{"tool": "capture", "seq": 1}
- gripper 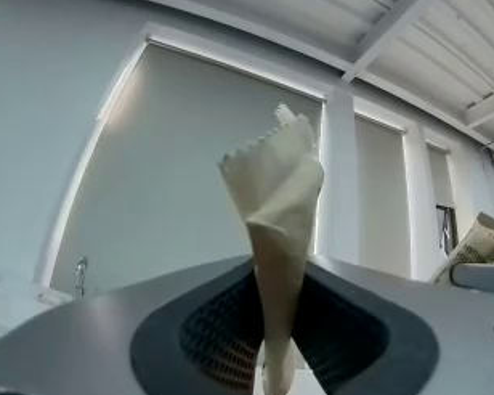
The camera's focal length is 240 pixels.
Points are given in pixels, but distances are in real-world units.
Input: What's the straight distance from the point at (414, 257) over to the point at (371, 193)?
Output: About 0.79 metres apart.
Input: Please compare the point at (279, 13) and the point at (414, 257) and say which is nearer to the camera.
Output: Looks like the point at (279, 13).
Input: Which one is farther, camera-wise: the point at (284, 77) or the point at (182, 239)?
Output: Looks like the point at (284, 77).
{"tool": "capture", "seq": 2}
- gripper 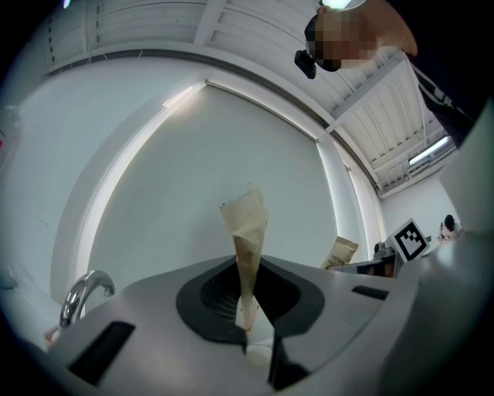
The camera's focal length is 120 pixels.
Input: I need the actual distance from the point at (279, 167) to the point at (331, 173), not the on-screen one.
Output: Estimated: 0.87 metres.
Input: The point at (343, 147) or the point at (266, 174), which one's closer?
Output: The point at (266, 174) is nearer the lens.
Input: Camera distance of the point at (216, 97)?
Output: 0.87 metres from the camera.
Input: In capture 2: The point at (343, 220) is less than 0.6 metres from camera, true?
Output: No.
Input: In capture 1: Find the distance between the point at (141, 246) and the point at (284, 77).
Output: Around 1.68 metres, point to point.
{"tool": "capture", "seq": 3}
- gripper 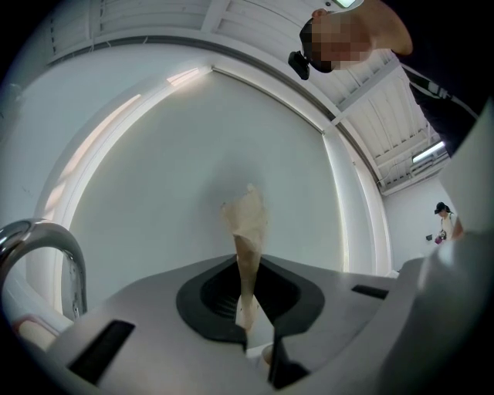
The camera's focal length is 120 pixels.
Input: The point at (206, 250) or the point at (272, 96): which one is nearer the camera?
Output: The point at (206, 250) sits closer.
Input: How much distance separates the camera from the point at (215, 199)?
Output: I'd say 0.40 metres.
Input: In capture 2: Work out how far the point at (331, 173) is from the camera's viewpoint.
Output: Roughly 1.22 metres from the viewpoint.
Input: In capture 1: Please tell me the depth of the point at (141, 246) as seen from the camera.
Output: The point at (141, 246) sits about 1.43 metres away.
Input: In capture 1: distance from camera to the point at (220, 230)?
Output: It's roughly 1.60 metres from the lens.
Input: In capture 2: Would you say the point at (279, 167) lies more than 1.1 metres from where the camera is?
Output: No.
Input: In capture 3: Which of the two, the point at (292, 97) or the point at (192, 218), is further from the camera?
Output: That would be the point at (292, 97).
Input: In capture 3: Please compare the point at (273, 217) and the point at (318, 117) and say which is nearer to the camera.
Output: The point at (273, 217) is in front.
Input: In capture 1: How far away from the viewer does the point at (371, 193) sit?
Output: The depth is 2.05 metres.
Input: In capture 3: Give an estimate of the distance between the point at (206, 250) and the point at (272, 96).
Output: 1.59 metres or so.
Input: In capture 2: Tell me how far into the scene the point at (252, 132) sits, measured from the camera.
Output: I'd estimate 0.87 metres.
